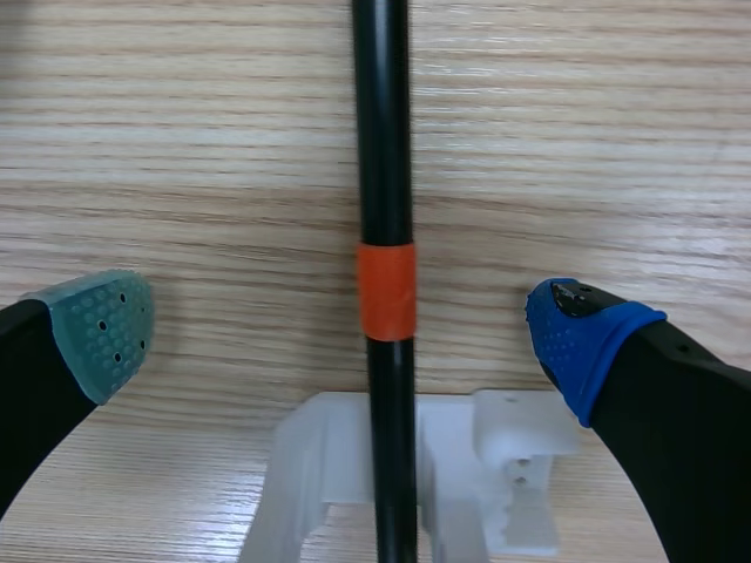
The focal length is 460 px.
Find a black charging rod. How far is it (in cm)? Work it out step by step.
Pixel: (384, 176)
Edge pixels: (358, 281), (416, 280)
Apparent span = √((416 - 358)² + (281 - 280)²) = 58 px
Actual span ≈ 1.2 cm
Distance from the camera = focal length × actual span / apparent span = 460 × 1.2 / 58 = 9.5 cm
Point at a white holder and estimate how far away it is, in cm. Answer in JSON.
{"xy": [452, 469], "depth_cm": 12.3}
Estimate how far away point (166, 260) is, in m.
0.13
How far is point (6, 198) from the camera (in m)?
0.12
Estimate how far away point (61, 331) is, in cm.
8.5
